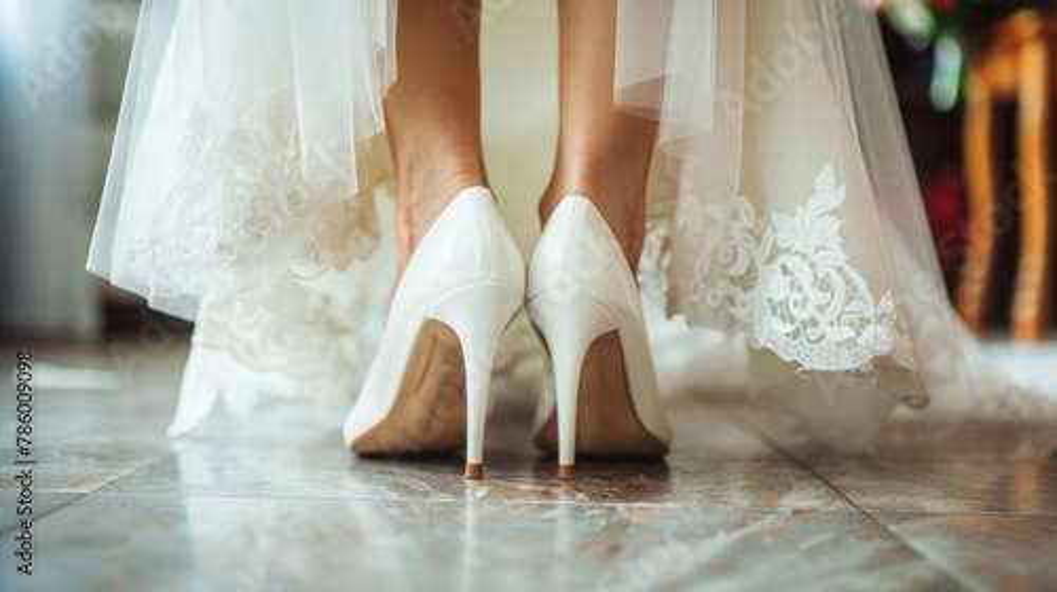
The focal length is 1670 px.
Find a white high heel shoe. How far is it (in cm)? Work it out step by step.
Location: (442, 339)
Opposite edges: (398, 453), (491, 195)
Apparent size = √((491 - 398)² + (453 - 195)²) = 274 px
Physical size ≈ 15.0 cm
Depth = focal length × physical size / apparent size = 1670 × 15.0 / 274 = 91.4 cm
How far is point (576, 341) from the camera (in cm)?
90.2
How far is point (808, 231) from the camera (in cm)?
95.4
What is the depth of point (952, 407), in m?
1.196
